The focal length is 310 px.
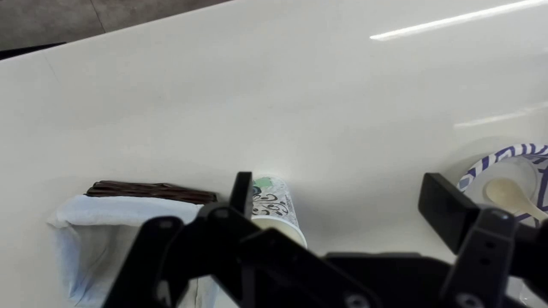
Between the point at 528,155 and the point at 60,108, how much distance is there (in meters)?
0.559

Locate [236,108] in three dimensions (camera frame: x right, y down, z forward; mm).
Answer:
(-47, -55, 369)

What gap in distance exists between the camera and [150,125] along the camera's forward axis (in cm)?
37.8

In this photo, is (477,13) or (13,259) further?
(13,259)

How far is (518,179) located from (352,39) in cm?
28.0

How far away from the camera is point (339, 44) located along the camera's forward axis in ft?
1.113

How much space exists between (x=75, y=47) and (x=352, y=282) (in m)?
0.386

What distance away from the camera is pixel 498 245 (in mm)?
92

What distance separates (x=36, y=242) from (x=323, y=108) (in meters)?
0.446

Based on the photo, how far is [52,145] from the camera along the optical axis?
38.9 cm

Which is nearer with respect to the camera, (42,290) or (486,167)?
(486,167)

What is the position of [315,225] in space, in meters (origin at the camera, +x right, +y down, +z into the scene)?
(0.055, 0.099, 0.440)

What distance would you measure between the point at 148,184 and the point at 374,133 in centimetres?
29.5

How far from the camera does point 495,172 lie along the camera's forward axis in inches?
15.64

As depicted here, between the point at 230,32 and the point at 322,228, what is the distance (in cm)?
28.1

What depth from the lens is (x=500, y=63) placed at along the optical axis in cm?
34.6

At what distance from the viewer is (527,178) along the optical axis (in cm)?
39.8

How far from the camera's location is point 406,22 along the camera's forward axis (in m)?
0.330

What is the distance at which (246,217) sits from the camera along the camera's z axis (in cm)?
12.7

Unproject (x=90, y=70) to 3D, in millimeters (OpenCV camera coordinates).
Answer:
(-208, -95, 351)

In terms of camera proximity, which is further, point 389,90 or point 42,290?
point 42,290
